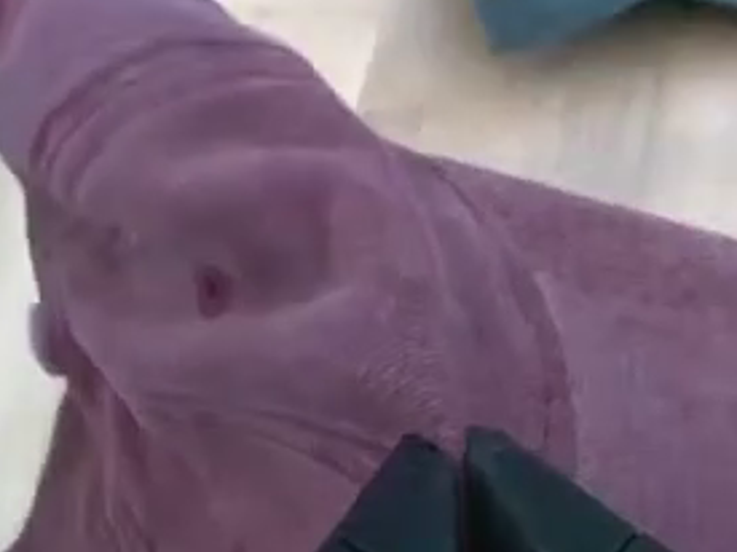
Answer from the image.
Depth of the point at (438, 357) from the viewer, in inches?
roughly 4.6 inches
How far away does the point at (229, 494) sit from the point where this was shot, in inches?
roughly 4.7 inches
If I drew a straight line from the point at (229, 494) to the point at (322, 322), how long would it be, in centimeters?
roughly 2.7 centimeters
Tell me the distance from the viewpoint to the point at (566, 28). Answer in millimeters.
roughly 208 millimeters
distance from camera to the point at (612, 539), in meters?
roughly 0.073 meters
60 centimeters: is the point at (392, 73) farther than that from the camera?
no
